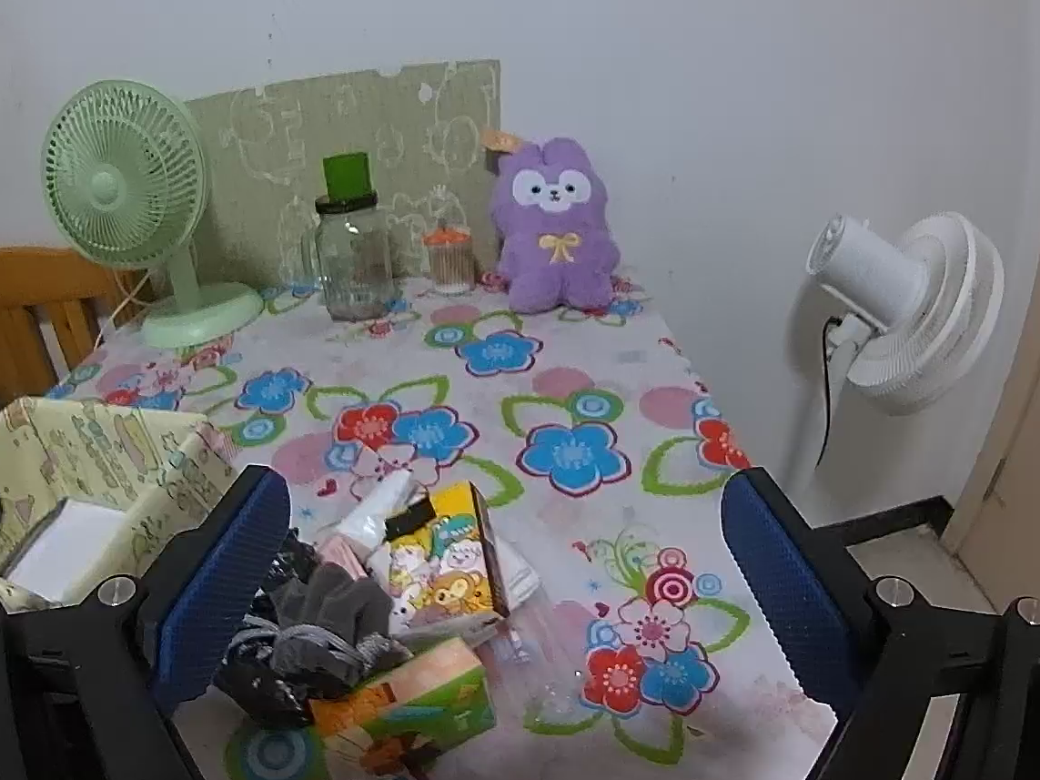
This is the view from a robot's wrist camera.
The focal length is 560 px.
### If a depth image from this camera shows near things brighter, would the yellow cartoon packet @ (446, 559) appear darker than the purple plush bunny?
no

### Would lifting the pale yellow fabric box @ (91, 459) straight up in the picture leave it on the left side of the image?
yes

